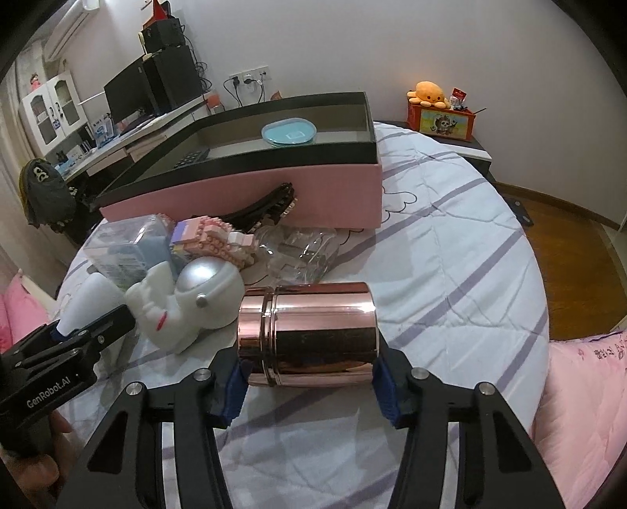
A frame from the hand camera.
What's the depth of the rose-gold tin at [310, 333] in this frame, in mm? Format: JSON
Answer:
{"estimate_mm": 86}
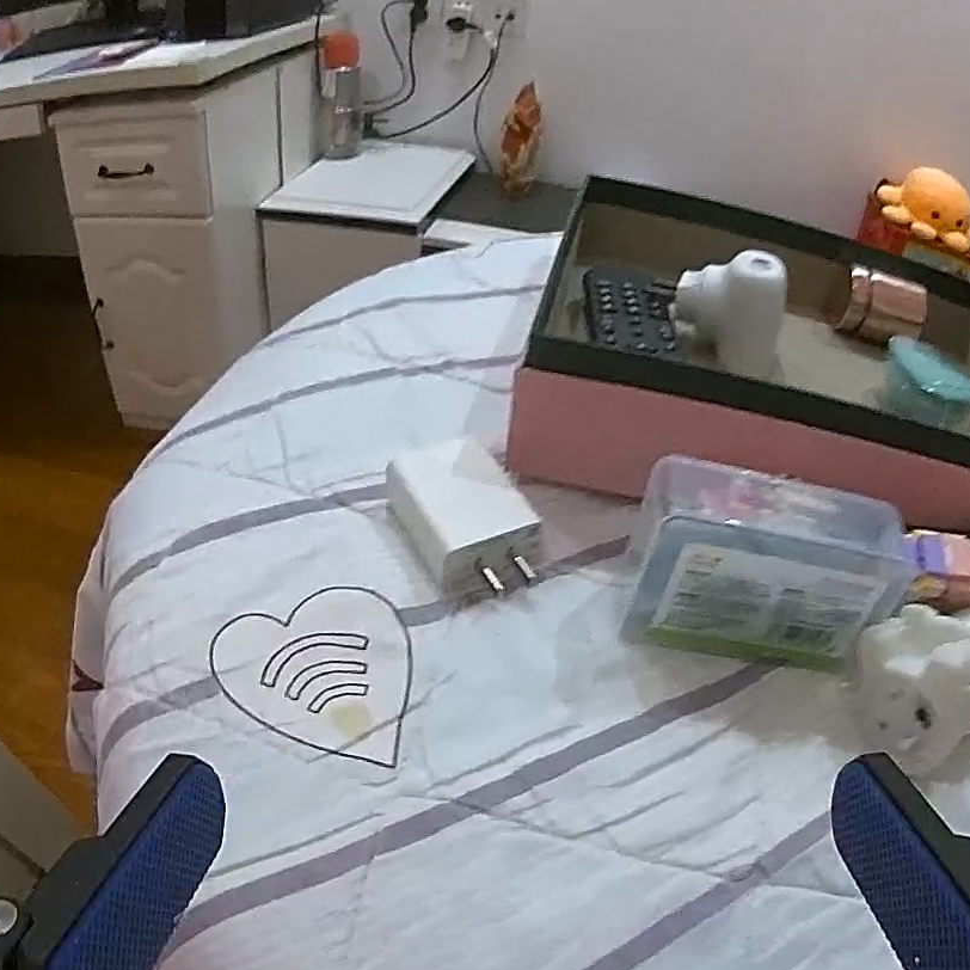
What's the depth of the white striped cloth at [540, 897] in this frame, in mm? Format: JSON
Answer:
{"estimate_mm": 183}
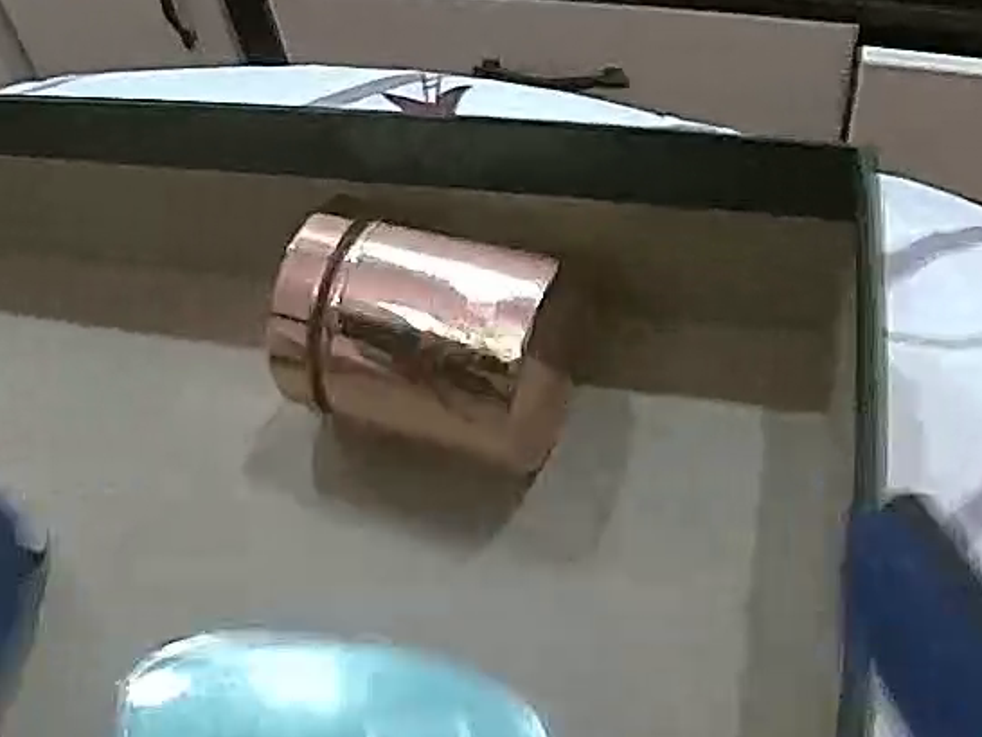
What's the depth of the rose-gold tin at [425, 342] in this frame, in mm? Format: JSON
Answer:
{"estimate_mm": 203}
